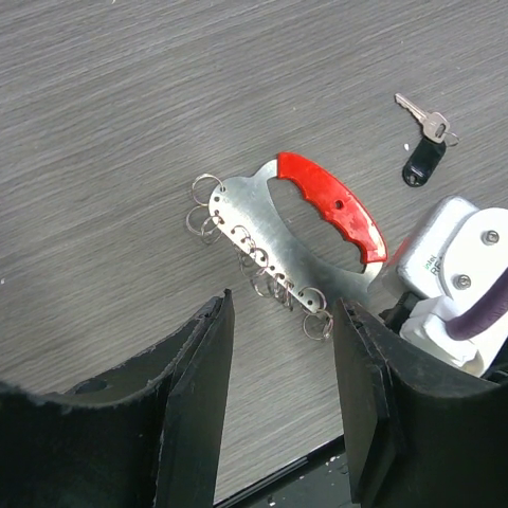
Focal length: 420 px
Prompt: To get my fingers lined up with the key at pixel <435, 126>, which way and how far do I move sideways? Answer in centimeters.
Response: Roughly 12.0 centimeters right for the key at pixel <435, 126>.

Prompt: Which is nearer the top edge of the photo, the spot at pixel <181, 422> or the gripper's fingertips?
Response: The gripper's fingertips are nearer the top of the photo than the spot at pixel <181, 422>.

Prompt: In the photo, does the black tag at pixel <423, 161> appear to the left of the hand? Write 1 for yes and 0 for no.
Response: 0

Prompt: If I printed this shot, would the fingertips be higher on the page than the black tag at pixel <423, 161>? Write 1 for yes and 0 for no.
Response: 0.

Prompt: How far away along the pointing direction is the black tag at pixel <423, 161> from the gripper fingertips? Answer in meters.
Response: Around 0.191 meters to go.

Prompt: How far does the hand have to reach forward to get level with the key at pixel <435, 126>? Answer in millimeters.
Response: 213 millimeters more.

